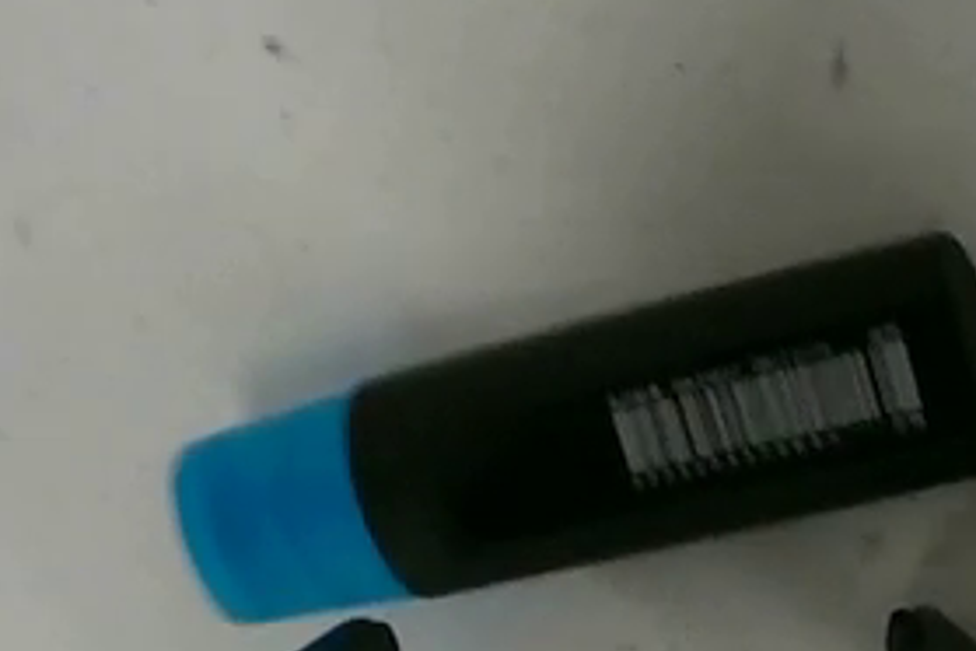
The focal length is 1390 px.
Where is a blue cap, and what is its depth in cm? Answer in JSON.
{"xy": [278, 533], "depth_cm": 16.5}
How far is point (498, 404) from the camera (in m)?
0.15
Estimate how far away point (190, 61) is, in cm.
17.0
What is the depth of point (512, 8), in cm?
14.8
